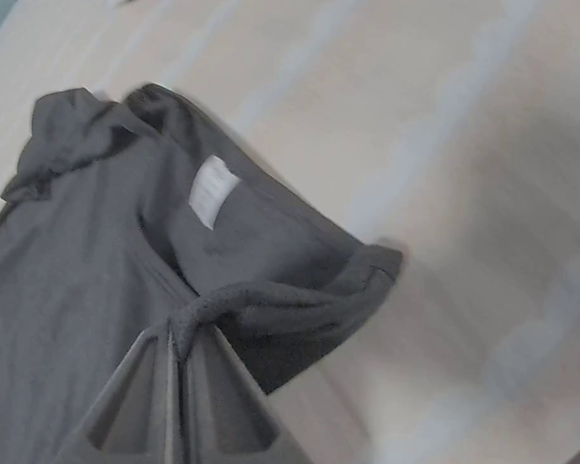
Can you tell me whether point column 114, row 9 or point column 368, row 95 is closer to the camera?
point column 368, row 95

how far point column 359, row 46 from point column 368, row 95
2.7 centimeters

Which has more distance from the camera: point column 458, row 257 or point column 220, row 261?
point column 220, row 261

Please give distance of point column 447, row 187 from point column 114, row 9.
34.4 centimeters

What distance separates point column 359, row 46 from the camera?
14.7 centimeters

